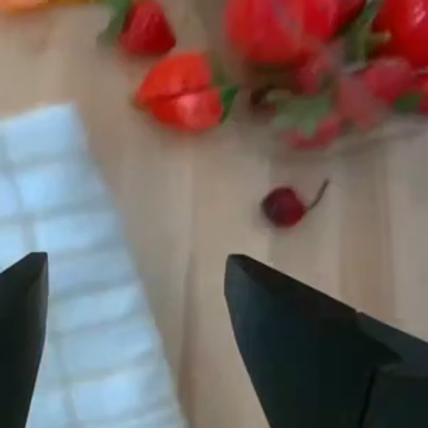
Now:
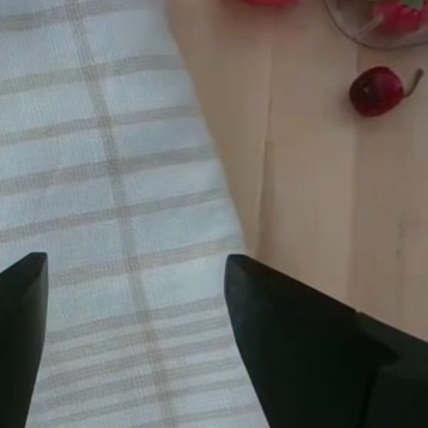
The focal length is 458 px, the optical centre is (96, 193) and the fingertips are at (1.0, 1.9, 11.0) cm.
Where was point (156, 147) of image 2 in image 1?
[83, 279]
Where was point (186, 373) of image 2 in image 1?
out of view
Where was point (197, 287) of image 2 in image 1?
[120, 400]
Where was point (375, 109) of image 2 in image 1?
[282, 222]
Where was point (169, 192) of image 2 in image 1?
[95, 316]
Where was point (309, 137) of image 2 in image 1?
[227, 246]
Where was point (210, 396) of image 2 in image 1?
out of view
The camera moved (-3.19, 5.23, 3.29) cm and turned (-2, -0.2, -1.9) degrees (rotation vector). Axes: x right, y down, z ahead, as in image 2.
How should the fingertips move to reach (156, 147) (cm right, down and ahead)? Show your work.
Match in image 1: (83, 279)
Lens distortion: small
Without the rotation = (83, 279) rotated by (2, 0.2, 1.9) degrees = (82, 262)
Disparity in y = 262 − 147 = 115 px
Pixels from centre = 262 − 193 = 69 px
Depth = (focal length × move down − pixels from centre × move ahead) / disparity = (458 × 5.23 − 69 × 3.29) / 115 = (2395.34 − 227.01) / 115 = 2168.33 / 115 = 18.9 cm
Right of the camera = (x − centre x) × depth / focal length = (156 − 96) × 18.9 / 458 = 2.5 cm
Down from the camera = (y − centre y) × depth / focal length = (147 − 193) × 18.9 / 458 = -1.9 cm
From the fingertips = (right, down, depth) − fingertips = (2.5, -1.9, 18.9) − (1.0, 1.9, 11.0) = (1.5, -3.8, 7.9) cm
Is that point where the fingertips would close? no
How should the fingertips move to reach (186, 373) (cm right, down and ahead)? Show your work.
Match in image 1: out of view, so can't triangulate
Depth by eye ≈ 18.1 cm
Right of the camera = (x − centre x) × depth / focal length = (186 − 96) × 18.1 / 458 = 3.6 cm
Down from the camera = (y − centre y) × depth / focal length = (373 − 193) × 18.1 / 458 = 7.1 cm
From the fingertips = (right, down, depth) − fingertips = (3.6, 7.1, 18.1) − (1.0, 1.9, 11.0) = (2.6, 5.2, 7.1) cm
Is that point where the fingertips would close? no
